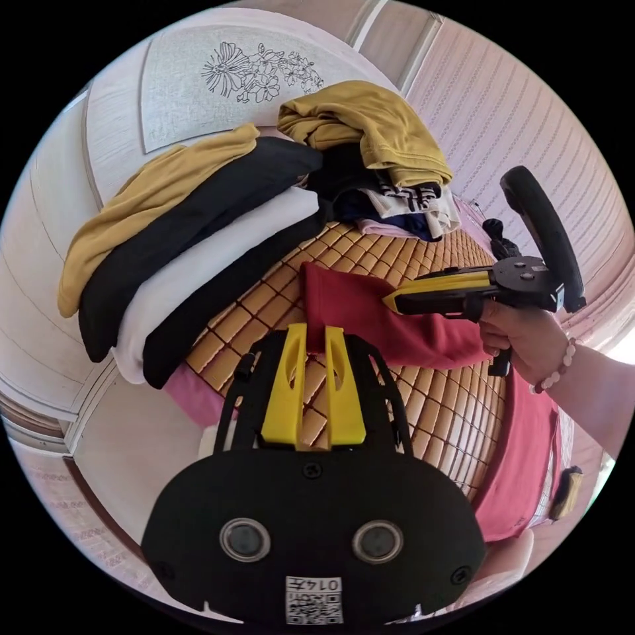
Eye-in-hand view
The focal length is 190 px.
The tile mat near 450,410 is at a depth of 177 mm.
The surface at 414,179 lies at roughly 193 mm from the camera.
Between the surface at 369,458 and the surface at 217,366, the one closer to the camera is the surface at 369,458.
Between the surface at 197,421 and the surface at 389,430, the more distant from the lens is the surface at 197,421.
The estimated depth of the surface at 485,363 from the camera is 227 mm.
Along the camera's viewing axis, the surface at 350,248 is 268 mm out.
